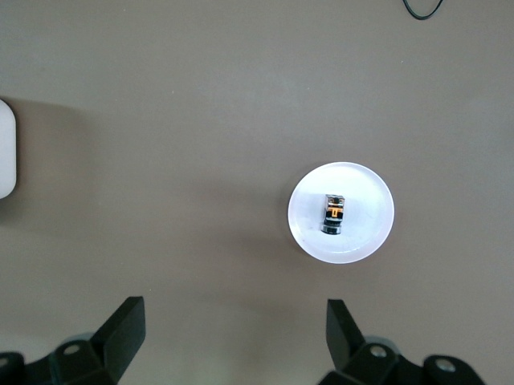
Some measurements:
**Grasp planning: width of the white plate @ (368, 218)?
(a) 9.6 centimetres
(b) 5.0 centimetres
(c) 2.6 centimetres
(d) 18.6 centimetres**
(d)

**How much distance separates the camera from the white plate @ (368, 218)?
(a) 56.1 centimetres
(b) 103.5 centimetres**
(a)

